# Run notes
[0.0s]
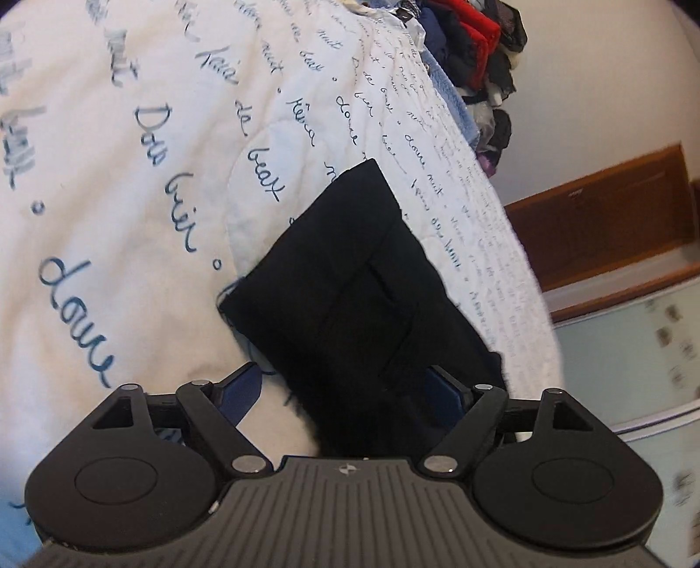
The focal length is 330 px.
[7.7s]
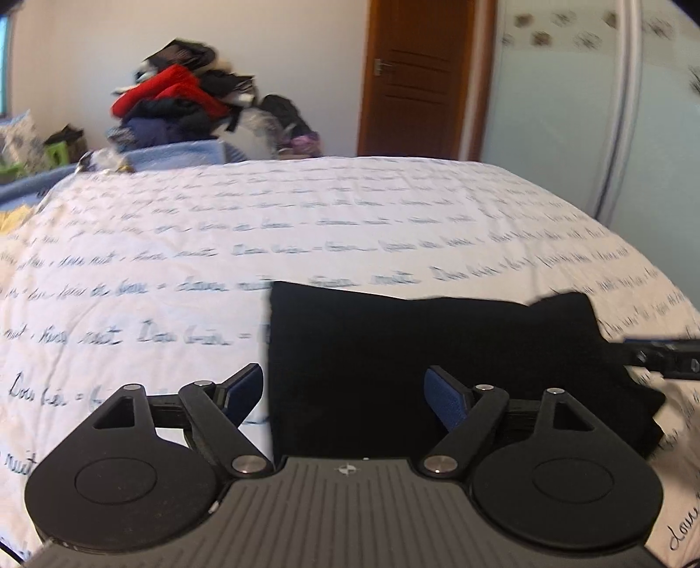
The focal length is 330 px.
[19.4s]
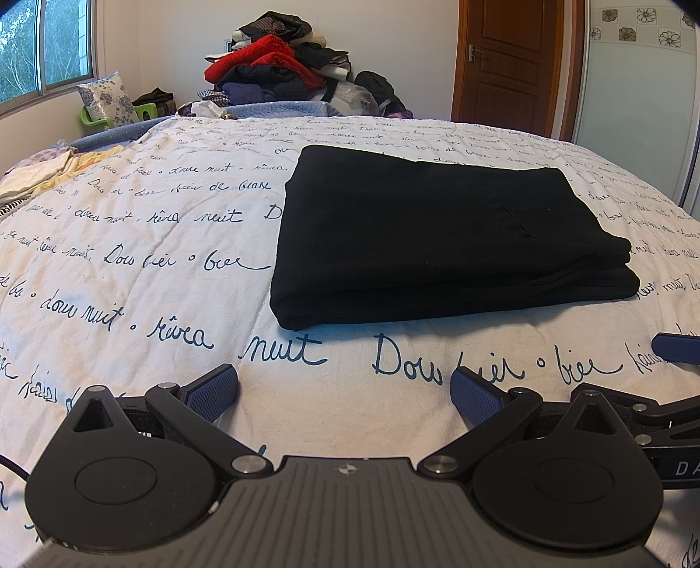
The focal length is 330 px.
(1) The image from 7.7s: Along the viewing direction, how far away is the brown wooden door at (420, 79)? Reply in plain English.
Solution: The z-distance from the camera to the brown wooden door at (420, 79) is 211.7 cm.
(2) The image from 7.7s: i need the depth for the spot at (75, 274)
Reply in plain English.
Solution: From the lens, the spot at (75, 274) is about 27.8 cm away.
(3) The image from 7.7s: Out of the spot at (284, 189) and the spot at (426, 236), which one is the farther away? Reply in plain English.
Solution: Depth comparison of the spot at (284, 189) and the spot at (426, 236): the farther is the spot at (284, 189).
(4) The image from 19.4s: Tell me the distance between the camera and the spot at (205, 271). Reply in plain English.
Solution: Relative to the camera, the spot at (205, 271) sits at a depth of 20.9 cm.
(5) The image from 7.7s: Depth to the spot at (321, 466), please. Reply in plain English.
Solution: The z-distance from the camera to the spot at (321, 466) is 6.1 cm.
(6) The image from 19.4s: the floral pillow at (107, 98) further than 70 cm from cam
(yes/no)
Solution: yes
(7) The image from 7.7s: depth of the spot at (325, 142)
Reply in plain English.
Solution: Along the camera's viewing axis, the spot at (325, 142) is 232.9 cm out.
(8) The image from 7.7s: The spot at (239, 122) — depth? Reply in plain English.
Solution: The picture puts the spot at (239, 122) at a depth of 171.9 cm.
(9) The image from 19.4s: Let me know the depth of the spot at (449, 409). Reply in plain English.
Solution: The spot at (449, 409) lies at roughly 13.3 cm from the camera.
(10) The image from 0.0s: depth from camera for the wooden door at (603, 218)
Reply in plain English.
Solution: As far as I can tell, the wooden door at (603, 218) is 201.8 cm from the camera.
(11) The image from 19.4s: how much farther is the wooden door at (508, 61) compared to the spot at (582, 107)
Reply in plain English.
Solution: The additional distance from the camera to the wooden door at (508, 61), beyond the spot at (582, 107), is 74.3 cm.
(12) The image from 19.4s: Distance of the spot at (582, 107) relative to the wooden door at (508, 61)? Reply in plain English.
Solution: Between the wooden door at (508, 61) and the spot at (582, 107), the distance is 116.8 cm.
